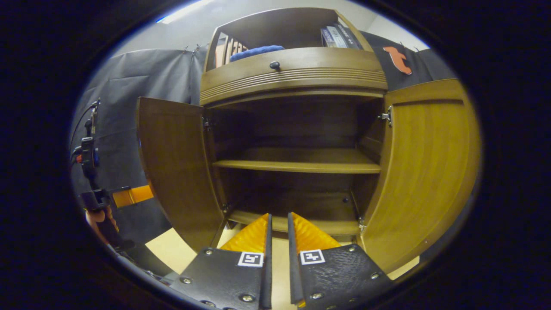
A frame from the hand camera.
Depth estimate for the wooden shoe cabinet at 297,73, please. about 27.2 cm
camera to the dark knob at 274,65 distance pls about 26.7 cm
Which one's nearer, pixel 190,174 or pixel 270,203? pixel 190,174
